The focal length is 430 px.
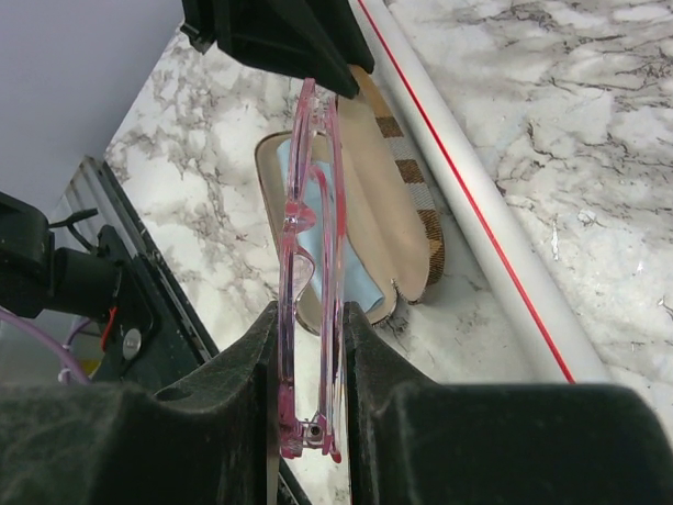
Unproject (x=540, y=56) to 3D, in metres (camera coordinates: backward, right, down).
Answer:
(-0.241, 0.115, -0.111)

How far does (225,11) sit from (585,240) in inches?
8.37

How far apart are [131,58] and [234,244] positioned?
16.31 inches

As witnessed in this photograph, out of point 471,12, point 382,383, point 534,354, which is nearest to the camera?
point 382,383

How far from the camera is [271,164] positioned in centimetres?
29.0

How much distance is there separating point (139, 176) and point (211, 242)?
0.20 metres

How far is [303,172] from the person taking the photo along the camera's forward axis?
153mm

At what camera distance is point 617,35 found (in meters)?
0.22

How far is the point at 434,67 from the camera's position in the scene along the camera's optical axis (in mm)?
286

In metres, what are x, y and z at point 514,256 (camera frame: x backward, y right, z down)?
(-0.192, 0.079, 0.002)

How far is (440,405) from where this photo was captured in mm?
32

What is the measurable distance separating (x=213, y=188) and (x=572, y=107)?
302 mm

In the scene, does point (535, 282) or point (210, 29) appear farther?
point (210, 29)

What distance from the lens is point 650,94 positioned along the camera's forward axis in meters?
0.20

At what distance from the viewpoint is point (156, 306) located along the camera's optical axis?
1.334 feet

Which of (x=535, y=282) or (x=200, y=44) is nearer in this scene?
(x=535, y=282)

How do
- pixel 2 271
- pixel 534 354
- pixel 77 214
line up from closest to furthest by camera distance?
pixel 534 354 < pixel 2 271 < pixel 77 214

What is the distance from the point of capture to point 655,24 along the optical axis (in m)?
0.21

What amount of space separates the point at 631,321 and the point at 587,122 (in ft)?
0.33

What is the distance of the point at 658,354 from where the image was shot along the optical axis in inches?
6.75

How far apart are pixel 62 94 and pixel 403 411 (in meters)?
0.70

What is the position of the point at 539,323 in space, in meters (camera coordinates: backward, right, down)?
(-0.175, 0.083, 0.029)
